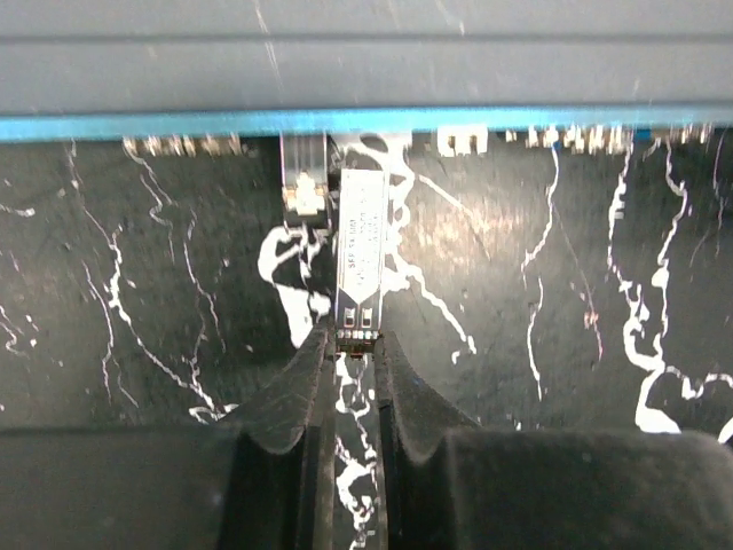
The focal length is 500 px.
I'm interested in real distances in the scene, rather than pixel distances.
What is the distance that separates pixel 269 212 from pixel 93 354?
8.2cm

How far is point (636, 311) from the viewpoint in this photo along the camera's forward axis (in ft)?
0.656

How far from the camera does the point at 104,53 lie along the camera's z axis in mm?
109

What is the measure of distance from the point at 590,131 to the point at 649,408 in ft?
0.464

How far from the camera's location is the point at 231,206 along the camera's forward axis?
166 mm

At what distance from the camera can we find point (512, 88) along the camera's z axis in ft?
0.404

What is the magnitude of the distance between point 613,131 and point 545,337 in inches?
3.48

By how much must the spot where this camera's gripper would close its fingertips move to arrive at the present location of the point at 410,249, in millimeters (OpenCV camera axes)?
(19, -28, 30)

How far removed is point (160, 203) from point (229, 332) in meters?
0.051

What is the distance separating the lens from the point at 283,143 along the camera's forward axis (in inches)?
5.91

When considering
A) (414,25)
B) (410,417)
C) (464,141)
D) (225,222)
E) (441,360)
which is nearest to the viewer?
(410,417)

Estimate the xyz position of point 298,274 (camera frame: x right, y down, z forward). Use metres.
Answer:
(-0.024, 0.000, 0.176)

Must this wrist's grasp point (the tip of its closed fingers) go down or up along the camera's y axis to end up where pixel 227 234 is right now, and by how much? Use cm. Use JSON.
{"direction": "up", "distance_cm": 3.3}

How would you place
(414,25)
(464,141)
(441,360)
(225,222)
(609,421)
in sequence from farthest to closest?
1. (609,421)
2. (441,360)
3. (225,222)
4. (464,141)
5. (414,25)

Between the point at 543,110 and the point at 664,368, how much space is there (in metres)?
0.144

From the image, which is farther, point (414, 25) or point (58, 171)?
point (58, 171)

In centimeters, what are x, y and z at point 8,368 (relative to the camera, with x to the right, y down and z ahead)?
(-12.7, 3.3, 17.3)

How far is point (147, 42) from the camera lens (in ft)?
0.359

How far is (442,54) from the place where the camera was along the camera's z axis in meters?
0.118

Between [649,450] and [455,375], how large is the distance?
16.9 centimetres

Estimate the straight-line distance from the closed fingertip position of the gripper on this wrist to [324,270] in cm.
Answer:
3.7

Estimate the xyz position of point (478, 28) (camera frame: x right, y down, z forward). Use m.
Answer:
(0.026, -0.058, 0.117)

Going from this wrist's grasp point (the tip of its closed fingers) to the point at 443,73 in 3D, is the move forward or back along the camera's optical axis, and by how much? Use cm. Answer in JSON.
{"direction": "back", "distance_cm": 2.9}

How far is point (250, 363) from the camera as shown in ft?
0.606

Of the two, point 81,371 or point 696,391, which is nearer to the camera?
point 81,371

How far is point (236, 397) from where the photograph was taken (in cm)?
18.9

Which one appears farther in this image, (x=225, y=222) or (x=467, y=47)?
(x=225, y=222)
